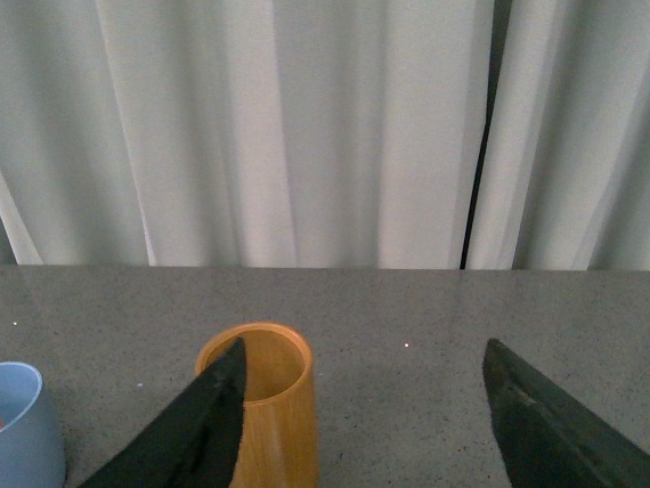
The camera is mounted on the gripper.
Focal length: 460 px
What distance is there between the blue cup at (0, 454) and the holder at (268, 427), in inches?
~7.1 in
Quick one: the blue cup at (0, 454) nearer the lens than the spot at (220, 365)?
no
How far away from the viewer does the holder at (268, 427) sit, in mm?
288 mm.
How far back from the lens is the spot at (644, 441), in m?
The spot at (644, 441) sits about 0.398 m away.
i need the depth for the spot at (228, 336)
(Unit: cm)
The depth is 33.7 cm.
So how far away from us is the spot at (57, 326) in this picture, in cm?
54.9 cm or so.
